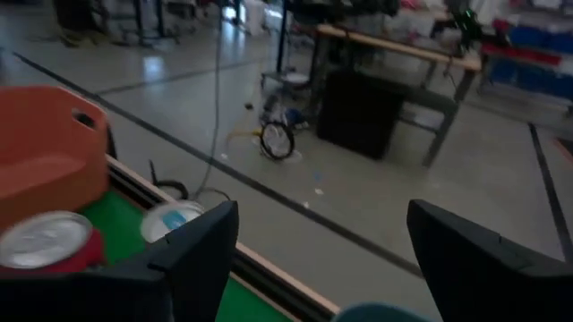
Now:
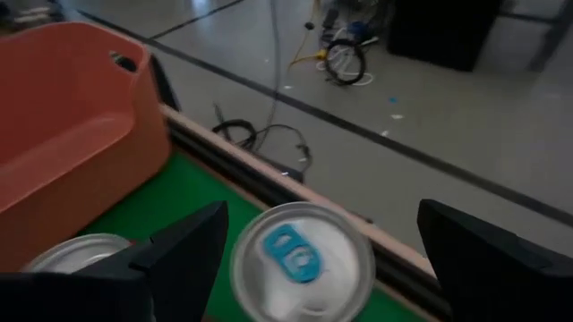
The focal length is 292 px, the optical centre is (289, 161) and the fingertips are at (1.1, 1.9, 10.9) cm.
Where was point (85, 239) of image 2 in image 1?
[56, 214]
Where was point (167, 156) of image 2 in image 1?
[103, 190]
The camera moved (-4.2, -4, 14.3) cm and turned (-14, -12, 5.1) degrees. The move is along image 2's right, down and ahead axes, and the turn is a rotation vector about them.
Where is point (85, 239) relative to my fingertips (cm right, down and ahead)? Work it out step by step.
Match in image 1: (56, 214)
Lens distortion: small
Corrected for the turn = (56, 214) rotated by (14, 12, -5.1) degrees = (148, 155)
Disparity in y = 155 - 239 = -84 px
Pixels from centre = 155 - 161 = -6 px
Depth = (focal length × move down - pixels from centre × move ahead) / disparity = (292 × (-4) - (-6) × 14.3) / (-84) = (-1168 - (-85.8)) / (-84) = -1082.2 / (-84) = 12.9 cm
Right of the camera = (x - centre x) × depth / focal length = (85 - 289) × 12.9 / 292 = -9.0 cm
Down from the camera = (y - centre y) × depth / focal length = (239 - 161) × 12.9 / 292 = 3.4 cm
From the fingertips = (right, down, depth) - fingertips = (-9.0, 3.4, 12.9) - (1.1, 1.9, 10.9) = (-10.1, 1.5, 2.0) cm
If I closed now, would that point be between the fingertips? no
